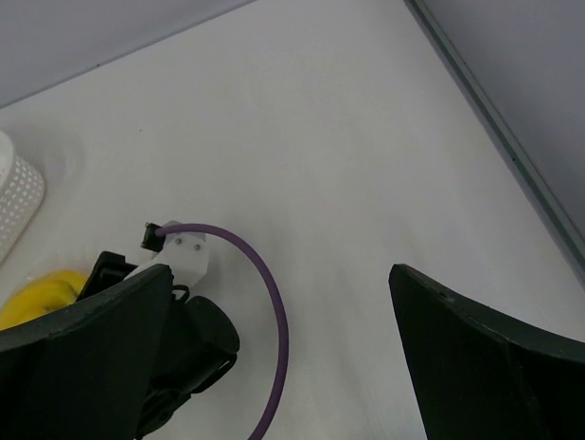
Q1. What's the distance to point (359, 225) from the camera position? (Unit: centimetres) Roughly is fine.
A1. 44 cm from the camera.

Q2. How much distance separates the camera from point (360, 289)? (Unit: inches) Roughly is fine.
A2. Somewhere near 16 in.

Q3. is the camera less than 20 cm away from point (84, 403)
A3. Yes

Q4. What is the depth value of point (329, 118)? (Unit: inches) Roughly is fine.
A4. Depth: 20 in.

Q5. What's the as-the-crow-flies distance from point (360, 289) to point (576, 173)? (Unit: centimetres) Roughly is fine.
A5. Around 25 cm, point to point.

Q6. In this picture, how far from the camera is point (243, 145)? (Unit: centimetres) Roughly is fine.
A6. Roughly 53 cm from the viewpoint.

